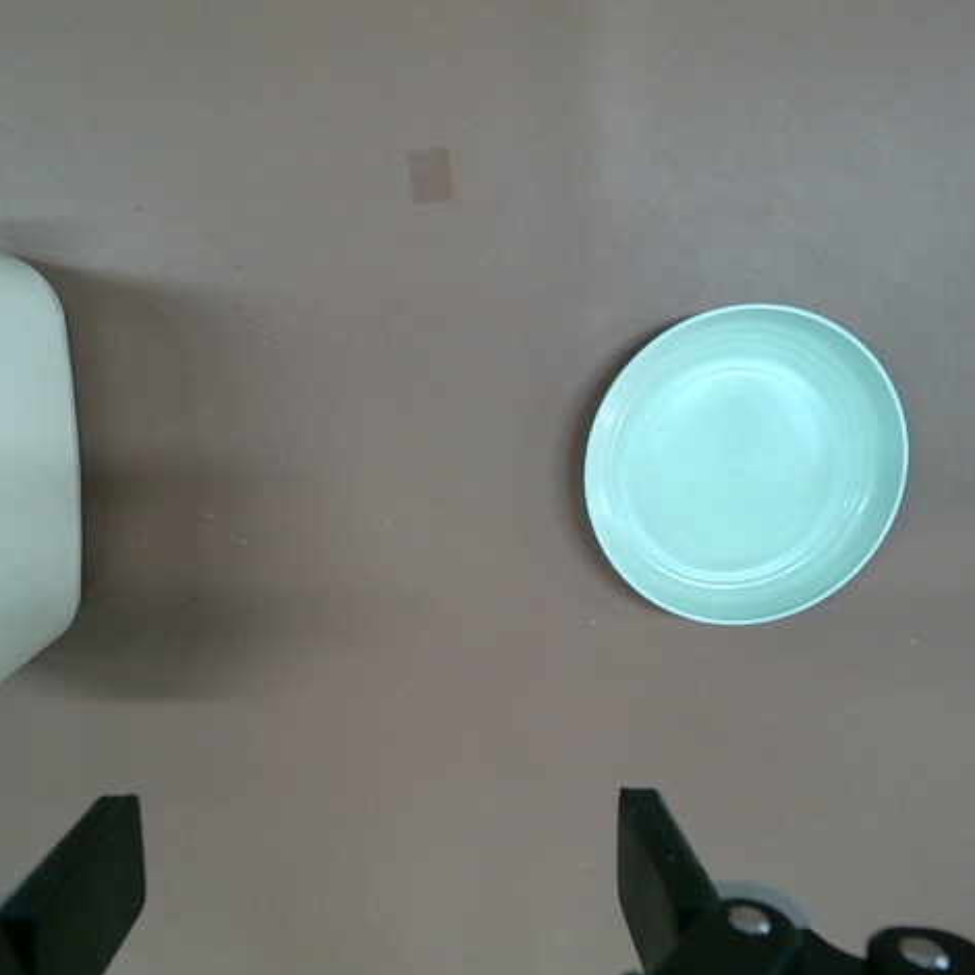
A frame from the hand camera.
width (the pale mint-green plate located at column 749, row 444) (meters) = 0.199
